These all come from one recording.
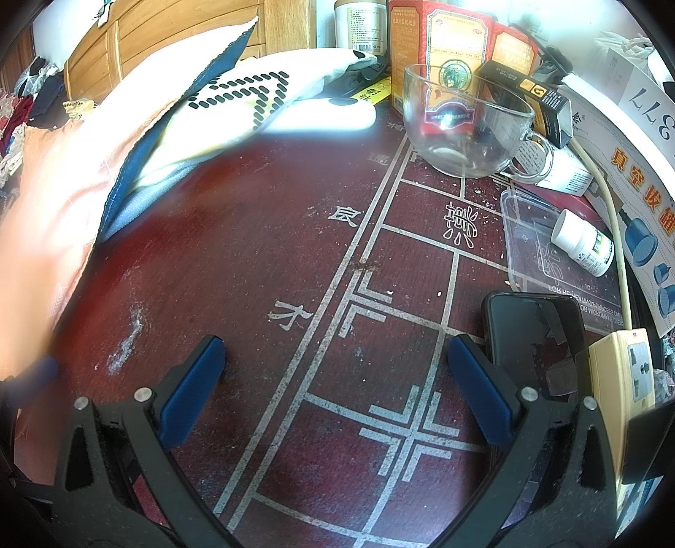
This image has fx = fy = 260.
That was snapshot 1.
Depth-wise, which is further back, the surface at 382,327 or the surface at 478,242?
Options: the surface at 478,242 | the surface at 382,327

the surface at 478,242

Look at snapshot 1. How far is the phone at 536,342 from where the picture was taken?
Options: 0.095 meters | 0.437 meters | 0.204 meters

0.095 meters

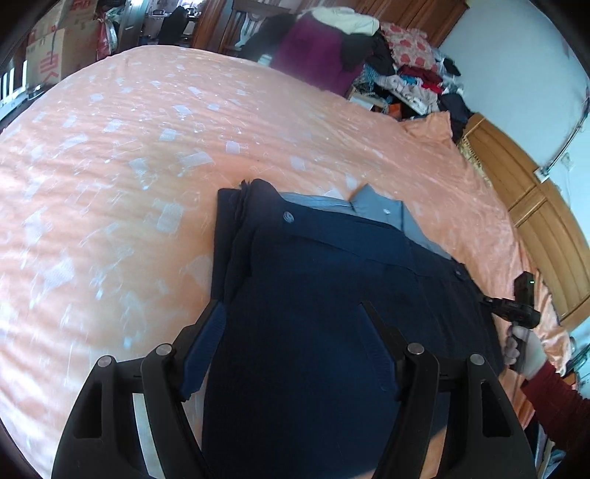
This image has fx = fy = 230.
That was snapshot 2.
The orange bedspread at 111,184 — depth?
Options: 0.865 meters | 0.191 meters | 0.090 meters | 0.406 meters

0.191 meters

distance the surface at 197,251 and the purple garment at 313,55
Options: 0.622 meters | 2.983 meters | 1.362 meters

1.362 meters

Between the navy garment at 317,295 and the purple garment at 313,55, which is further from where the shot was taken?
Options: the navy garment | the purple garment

the purple garment

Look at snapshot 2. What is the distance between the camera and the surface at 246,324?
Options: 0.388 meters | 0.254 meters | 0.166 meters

0.166 meters

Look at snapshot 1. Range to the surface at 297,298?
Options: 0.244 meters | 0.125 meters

0.125 meters

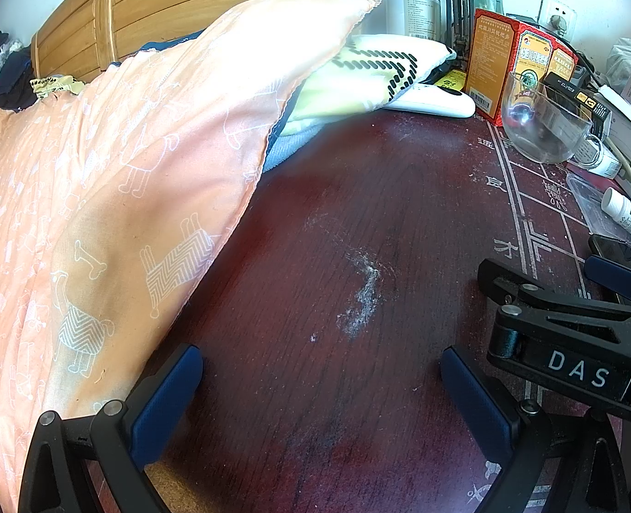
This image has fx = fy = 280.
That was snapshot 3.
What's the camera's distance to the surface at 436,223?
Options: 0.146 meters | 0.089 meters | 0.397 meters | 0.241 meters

0.146 meters

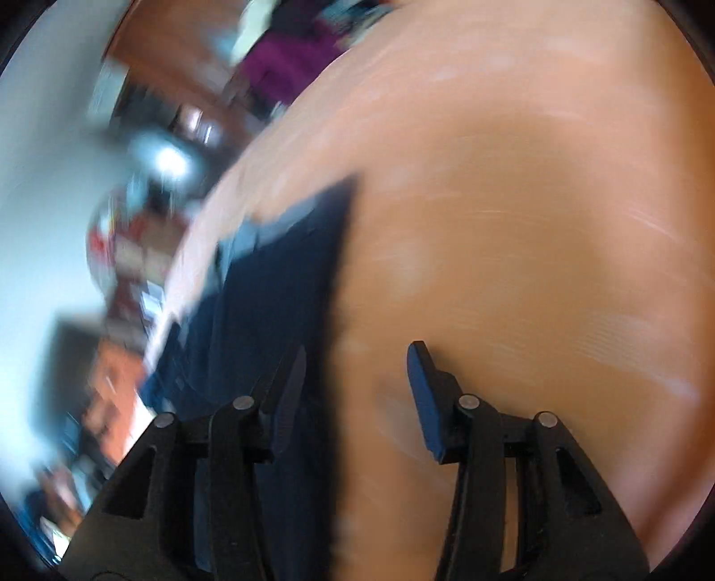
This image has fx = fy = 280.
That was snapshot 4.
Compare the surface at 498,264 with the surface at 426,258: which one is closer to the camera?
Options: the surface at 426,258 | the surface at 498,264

the surface at 498,264

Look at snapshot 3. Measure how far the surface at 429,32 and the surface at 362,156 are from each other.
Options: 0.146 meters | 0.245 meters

0.245 meters

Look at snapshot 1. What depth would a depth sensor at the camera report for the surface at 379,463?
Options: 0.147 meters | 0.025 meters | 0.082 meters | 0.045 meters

0.082 meters

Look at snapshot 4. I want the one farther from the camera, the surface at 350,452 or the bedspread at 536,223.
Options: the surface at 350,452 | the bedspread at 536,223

the surface at 350,452

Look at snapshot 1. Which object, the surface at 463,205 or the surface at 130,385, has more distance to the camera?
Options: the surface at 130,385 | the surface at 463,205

the surface at 463,205

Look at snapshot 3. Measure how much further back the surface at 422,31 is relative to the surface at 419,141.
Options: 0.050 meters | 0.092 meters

0.050 meters

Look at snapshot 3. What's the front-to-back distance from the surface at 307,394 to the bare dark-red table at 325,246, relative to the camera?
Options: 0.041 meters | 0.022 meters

0.041 meters

